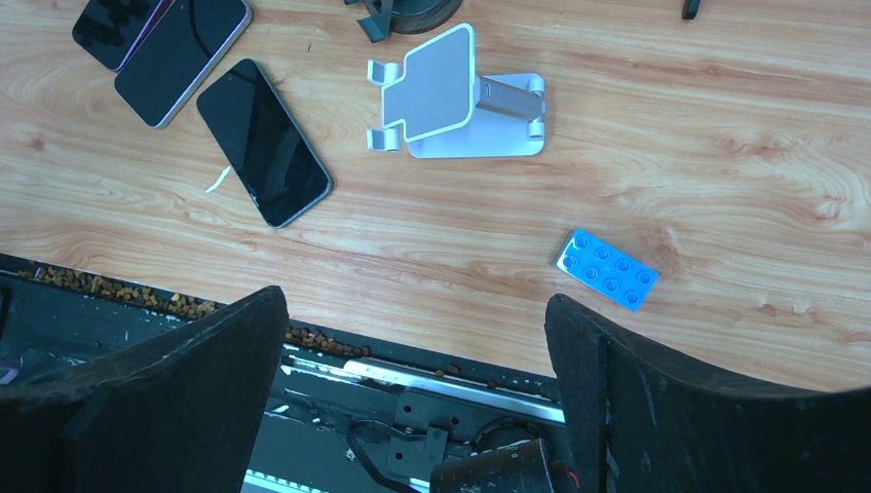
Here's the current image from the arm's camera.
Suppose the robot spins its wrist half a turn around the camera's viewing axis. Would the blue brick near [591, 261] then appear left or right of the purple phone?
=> left
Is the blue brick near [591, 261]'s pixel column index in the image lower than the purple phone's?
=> no
